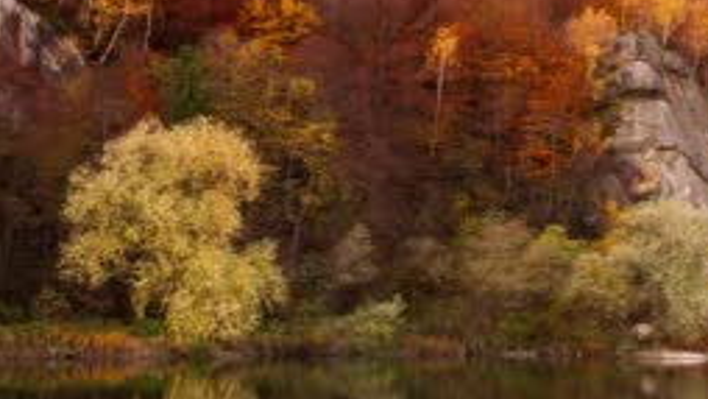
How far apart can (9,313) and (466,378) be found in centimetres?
2063

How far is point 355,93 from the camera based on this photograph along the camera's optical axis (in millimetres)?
66509

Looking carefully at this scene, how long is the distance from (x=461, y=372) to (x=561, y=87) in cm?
3076

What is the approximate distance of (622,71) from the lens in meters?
76.1

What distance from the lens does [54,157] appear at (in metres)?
52.0

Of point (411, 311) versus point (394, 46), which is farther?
point (394, 46)

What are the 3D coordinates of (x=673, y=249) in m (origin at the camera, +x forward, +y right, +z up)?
(58.13, 16.18, -2.50)

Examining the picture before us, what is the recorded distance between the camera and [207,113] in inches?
2368

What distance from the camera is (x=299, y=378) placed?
40.5 metres

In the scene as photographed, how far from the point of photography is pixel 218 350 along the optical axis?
1887 inches

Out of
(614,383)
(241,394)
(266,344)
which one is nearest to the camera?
(241,394)

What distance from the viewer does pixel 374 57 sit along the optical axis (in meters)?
70.6

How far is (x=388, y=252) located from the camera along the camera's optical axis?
6226 cm

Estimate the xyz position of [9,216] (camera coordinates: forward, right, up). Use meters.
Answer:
(51.36, -16.36, -0.81)

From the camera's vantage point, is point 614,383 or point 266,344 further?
point 266,344

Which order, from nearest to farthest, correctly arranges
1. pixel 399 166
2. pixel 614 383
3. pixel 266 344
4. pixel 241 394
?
1. pixel 241 394
2. pixel 614 383
3. pixel 266 344
4. pixel 399 166

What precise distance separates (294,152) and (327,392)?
2642 centimetres

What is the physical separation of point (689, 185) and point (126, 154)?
128 feet

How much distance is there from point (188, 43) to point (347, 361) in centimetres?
3116

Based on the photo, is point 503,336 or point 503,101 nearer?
point 503,336

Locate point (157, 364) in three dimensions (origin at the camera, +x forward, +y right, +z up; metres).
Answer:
(44.70, -8.01, -6.67)

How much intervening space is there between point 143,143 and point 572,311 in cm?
2345

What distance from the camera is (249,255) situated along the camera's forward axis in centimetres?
4926
